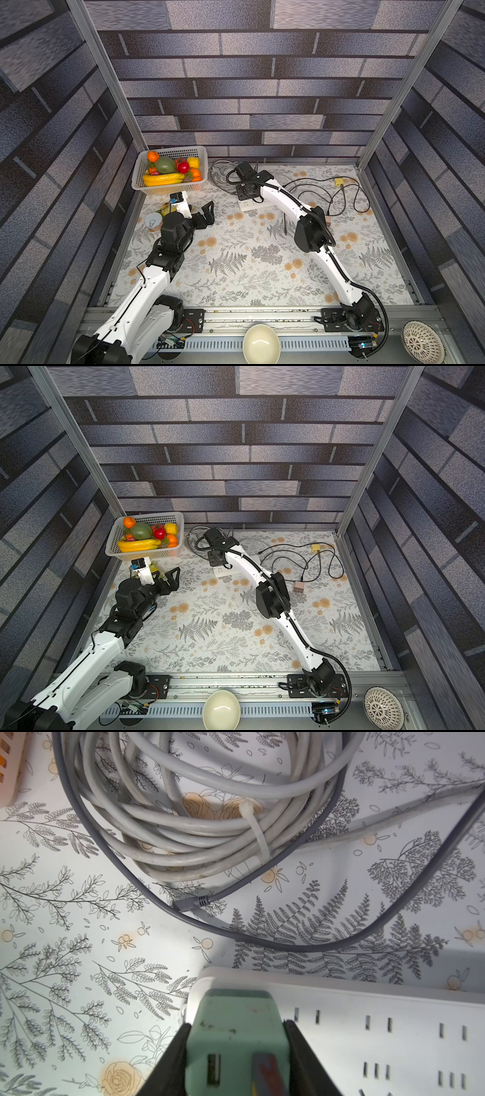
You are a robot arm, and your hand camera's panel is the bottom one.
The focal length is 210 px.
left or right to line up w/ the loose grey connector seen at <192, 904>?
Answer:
Left
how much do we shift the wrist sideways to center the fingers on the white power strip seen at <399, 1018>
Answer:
Right 9.4 centimeters
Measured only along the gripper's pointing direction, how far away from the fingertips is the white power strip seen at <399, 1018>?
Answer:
About 2.0 centimeters
